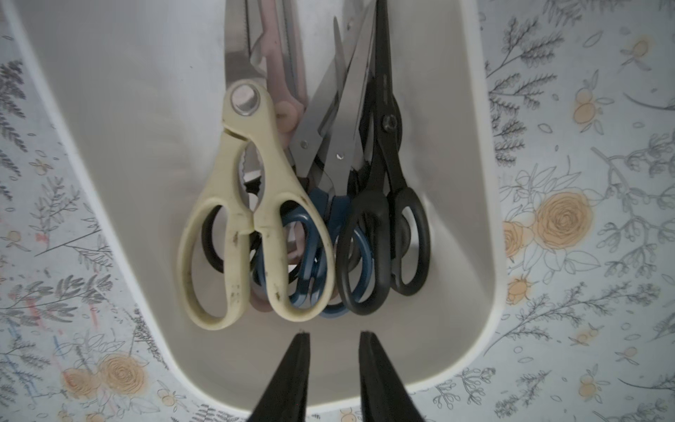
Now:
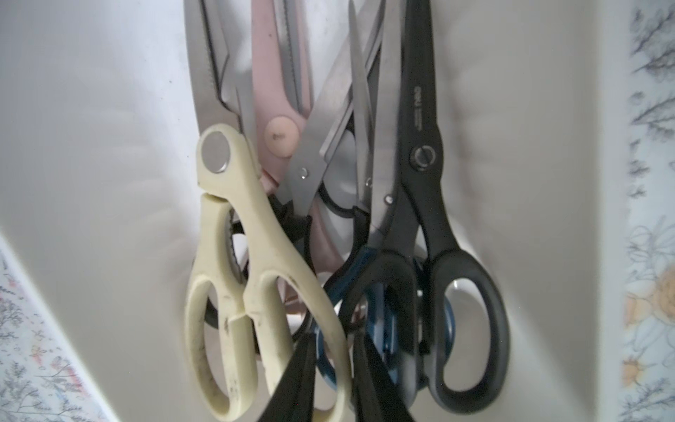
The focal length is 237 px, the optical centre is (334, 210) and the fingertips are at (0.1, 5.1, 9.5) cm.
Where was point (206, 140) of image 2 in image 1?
[235, 89]
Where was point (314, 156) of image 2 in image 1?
[312, 131]
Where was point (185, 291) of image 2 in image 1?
[187, 214]
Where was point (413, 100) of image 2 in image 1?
[383, 84]
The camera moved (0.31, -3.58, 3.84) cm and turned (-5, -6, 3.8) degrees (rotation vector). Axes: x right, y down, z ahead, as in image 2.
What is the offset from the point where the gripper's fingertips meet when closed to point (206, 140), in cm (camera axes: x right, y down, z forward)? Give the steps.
In image 1: (235, 89)
Lens distortion: small, but non-square pixels can throw off triangulation
Depth by eye: about 8.5 cm
Right of the camera: about -4.6 cm
Down from the camera: about -2.3 cm
From the fingertips = (right, down, depth) - fingertips = (-4.6, -2.3, 8.5) - (0.1, 5.1, 9.5) = (-4.7, -7.4, -1.0) cm
Would closing now pinch that exact spot? no
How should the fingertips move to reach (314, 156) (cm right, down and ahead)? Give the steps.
In image 1: (312, 131)
Lens distortion: small, but non-square pixels can throw off triangulation
Depth by eye: about 10.8 cm
Right of the camera: about -0.9 cm
Down from the camera: about -2.3 cm
From the fingertips = (right, down, depth) - fingertips = (-0.9, -2.3, 10.8) - (0.1, 5.1, 9.5) = (-1.0, -7.4, 1.3) cm
Would closing now pinch that exact spot? no
